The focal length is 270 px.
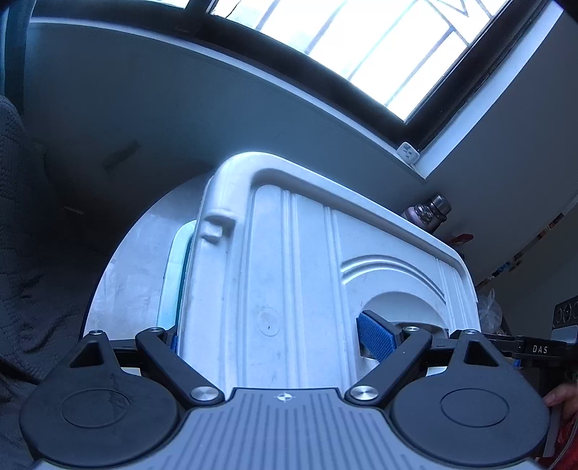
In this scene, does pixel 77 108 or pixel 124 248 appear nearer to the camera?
pixel 124 248

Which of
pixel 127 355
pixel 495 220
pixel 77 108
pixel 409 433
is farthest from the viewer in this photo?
pixel 495 220

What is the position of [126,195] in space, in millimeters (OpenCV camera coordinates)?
(-451, -152, 659)

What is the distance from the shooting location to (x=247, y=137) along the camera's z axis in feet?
1.90

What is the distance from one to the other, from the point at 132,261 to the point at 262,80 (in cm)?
42.6

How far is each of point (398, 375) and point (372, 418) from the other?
2.2 centimetres

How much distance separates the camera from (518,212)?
78.5 cm

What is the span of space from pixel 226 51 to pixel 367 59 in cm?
37.5

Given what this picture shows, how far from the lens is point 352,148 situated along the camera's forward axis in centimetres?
61.4

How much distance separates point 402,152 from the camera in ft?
2.18

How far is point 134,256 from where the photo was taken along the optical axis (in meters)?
0.37

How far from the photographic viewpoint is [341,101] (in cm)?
64.9

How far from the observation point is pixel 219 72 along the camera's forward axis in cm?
45.5

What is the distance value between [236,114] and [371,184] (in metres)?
0.40

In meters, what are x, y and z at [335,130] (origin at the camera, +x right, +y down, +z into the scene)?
(0.113, -0.275, 0.576)

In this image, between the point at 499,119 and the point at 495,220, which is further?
the point at 495,220

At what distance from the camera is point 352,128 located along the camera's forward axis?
0.57 m

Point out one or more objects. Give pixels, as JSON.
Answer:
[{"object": "large white ribbed plastic lid", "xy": [289, 274]}]
